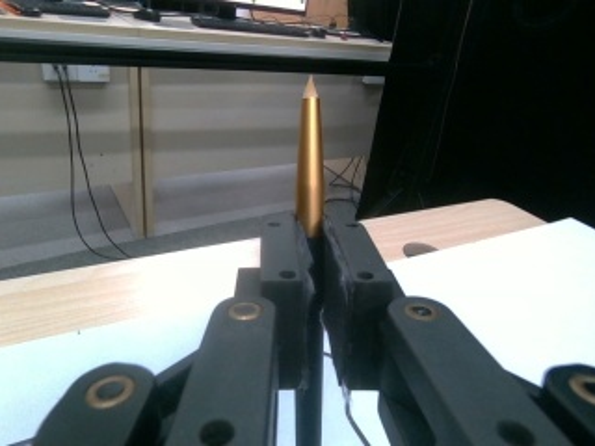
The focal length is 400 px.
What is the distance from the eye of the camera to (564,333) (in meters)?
0.352

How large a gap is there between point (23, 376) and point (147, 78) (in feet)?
3.969

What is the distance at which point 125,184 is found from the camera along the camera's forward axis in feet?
4.761

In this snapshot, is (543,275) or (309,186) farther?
(543,275)

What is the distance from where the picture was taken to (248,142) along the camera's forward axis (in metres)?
1.600

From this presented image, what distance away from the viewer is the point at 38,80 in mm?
1062

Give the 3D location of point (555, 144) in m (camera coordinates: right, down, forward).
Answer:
(0.768, -0.237, 1.252)

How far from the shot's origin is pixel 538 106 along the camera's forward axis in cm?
128.5

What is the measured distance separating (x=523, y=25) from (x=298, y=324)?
5.105 ft

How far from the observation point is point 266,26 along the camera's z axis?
1570mm

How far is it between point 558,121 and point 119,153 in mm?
1363

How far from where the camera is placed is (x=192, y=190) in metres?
1.812

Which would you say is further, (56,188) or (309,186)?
(56,188)

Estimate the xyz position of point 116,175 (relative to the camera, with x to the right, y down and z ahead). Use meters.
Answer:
(-0.617, -0.161, 1.328)

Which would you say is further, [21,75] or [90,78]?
[90,78]

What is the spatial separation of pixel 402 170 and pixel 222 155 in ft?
2.273

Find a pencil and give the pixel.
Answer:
(309,157)

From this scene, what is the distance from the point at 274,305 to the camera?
7.2cm
